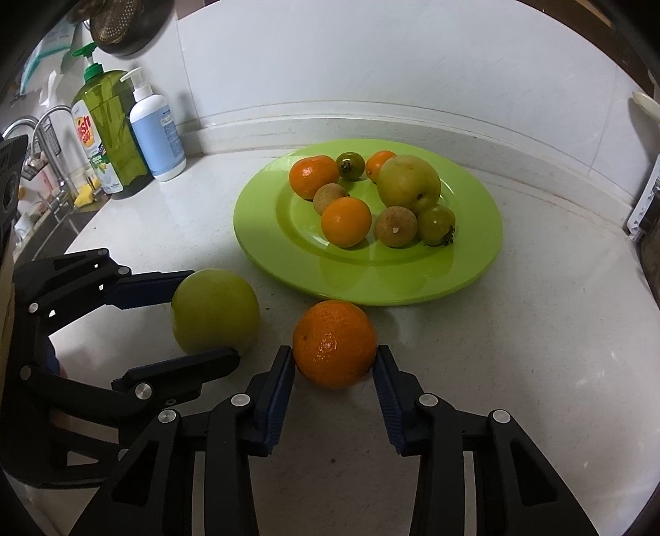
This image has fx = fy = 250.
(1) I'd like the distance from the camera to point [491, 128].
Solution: 8.7 in
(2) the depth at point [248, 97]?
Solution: 10.5 in
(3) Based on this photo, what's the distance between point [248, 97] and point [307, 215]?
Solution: 9.0 in
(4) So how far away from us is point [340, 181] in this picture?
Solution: 9.1 in
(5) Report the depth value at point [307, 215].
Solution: 8.0 in
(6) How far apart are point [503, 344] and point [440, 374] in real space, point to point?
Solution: 1.9 in
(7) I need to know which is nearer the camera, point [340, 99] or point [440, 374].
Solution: point [440, 374]
